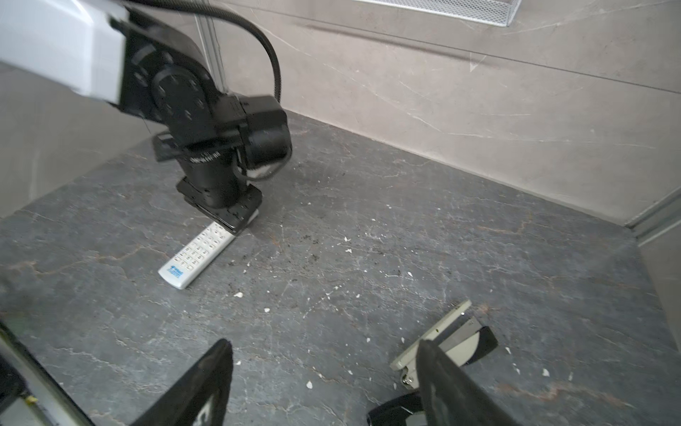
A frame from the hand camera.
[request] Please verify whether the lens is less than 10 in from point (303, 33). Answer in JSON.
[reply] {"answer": false}
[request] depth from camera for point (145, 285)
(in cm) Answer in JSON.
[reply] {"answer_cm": 38.2}
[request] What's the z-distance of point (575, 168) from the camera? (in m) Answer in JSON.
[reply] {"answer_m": 0.523}
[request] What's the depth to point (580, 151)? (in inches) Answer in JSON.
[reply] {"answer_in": 19.7}
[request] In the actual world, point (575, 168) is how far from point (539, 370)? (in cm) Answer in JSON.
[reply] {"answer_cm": 43.5}
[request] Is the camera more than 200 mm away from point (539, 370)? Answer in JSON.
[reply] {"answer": true}
